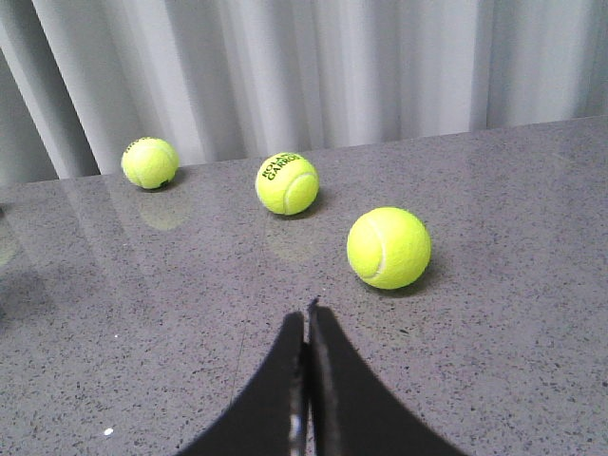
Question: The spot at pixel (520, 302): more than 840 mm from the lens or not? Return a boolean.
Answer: False

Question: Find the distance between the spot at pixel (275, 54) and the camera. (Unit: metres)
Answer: 0.616 m.

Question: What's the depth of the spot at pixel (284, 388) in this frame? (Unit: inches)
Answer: 3.1 in.

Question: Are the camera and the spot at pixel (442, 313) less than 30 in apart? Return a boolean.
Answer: True

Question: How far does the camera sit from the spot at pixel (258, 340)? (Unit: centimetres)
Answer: 36.3 cm.

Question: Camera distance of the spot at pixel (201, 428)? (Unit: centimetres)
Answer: 30.4 cm.

